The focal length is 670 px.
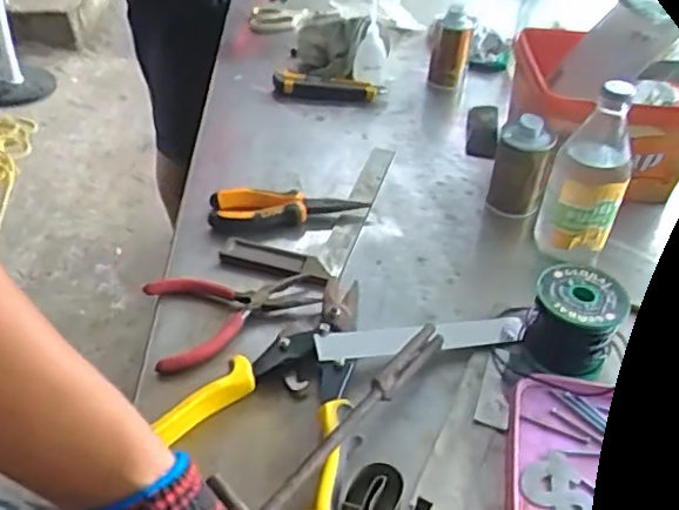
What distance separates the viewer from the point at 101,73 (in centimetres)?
244.5

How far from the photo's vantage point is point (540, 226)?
2.230ft

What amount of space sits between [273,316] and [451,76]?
0.508 metres

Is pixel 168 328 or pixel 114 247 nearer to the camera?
pixel 168 328

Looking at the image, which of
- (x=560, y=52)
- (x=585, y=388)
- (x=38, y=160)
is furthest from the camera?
(x=38, y=160)

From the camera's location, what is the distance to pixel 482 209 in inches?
28.58

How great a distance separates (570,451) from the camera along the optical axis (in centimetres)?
48.6

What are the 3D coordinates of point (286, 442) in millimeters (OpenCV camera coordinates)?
(-38, 134, 482)

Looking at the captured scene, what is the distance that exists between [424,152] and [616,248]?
25.0 cm

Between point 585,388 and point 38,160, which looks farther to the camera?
point 38,160

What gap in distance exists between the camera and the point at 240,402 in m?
0.511

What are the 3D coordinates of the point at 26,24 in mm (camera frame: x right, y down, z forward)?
(-1207, -890, 2594)

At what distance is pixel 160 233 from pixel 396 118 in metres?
1.070

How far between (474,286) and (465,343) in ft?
0.265

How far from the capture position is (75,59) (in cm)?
252.5

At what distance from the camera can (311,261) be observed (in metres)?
0.625

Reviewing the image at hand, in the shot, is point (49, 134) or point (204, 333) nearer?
point (204, 333)

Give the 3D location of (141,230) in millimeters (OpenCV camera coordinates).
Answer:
(-535, -65, 1819)

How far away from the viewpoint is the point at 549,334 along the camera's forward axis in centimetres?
56.3

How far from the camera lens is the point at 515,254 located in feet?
2.156

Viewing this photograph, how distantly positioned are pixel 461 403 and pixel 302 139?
442mm

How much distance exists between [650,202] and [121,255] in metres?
1.376

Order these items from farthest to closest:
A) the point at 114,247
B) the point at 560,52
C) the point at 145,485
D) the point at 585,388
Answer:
the point at 114,247
the point at 560,52
the point at 585,388
the point at 145,485
